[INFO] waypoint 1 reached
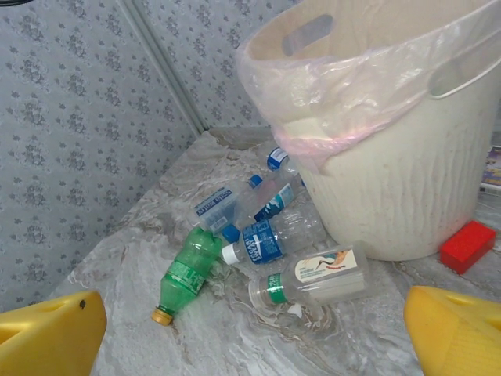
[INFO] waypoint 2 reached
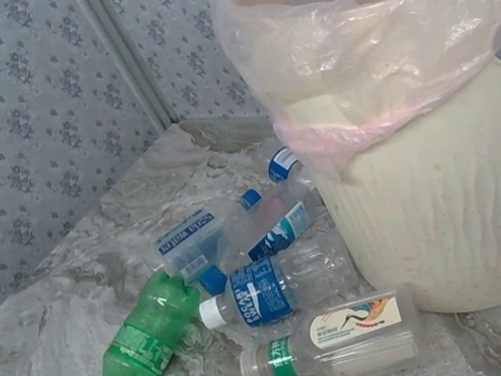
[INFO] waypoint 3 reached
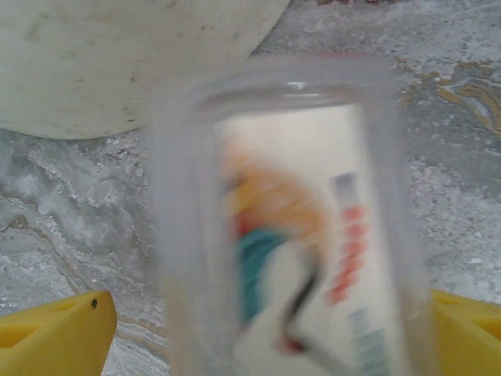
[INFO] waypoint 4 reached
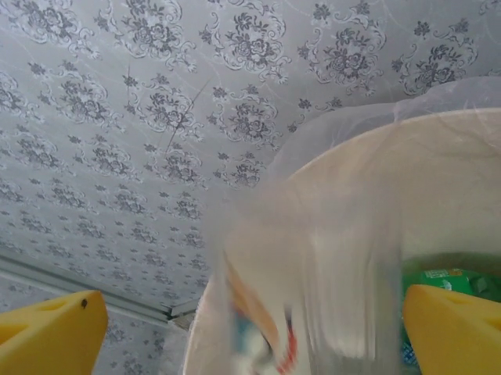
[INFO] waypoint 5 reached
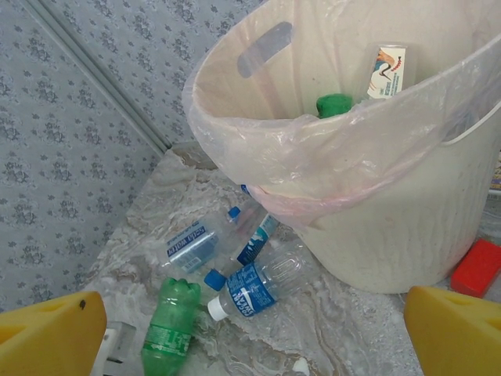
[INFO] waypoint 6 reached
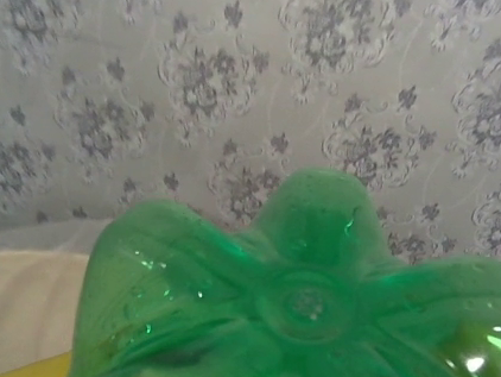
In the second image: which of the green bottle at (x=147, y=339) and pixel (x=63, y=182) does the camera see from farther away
Pixel (x=63, y=182).

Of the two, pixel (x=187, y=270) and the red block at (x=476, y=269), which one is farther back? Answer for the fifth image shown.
Pixel (x=187, y=270).

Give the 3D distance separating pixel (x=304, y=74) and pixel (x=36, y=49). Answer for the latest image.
Around 174 millimetres.

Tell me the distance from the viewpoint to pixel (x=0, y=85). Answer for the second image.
Around 770 millimetres.

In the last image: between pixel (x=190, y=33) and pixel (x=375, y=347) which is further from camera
Pixel (x=190, y=33).

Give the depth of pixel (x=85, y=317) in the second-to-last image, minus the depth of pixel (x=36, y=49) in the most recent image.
-220 millimetres.

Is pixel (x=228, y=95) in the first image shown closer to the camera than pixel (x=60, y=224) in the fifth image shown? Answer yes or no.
No.

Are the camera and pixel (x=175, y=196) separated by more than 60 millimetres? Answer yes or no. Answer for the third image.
Yes.

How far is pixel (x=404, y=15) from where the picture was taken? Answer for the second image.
Around 233 millimetres.

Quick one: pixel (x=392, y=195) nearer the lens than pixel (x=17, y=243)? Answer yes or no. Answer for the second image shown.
Yes.

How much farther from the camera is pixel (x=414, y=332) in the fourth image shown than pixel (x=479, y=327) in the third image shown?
24 millimetres.

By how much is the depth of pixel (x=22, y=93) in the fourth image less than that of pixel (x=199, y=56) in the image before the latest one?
308 millimetres.

